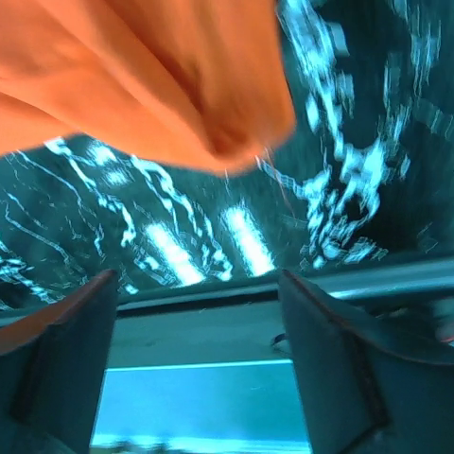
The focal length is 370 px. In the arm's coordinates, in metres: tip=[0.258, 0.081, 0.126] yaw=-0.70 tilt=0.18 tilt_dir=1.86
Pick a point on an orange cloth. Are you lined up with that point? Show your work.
Orange cloth: pixel (176, 82)
Where the gripper would land: (220, 168)
Offset right in the image ≈ -0.024 m
Offset up in the image ≈ 0.043 m
Image right, in the arm's axes = (cos(yaw), sin(yaw)) = (cos(-0.70), sin(-0.70)) = (0.765, -0.644)
Image up, in the arm's axes = (-sin(yaw), cos(yaw)) = (0.644, 0.765)
Move = offset right × image right + offset up × image up = -0.024 × (0.765, -0.644) + 0.043 × (0.644, 0.765) = (0.009, 0.048) m
Target = tip + move = (0.258, 0.081) + (0.009, 0.048) = (0.267, 0.129) m
Length of the move = √(0.009² + 0.048²) = 0.049 m
Lined up (within 0.02 m)? 0.049 ≥ 0.02, so no
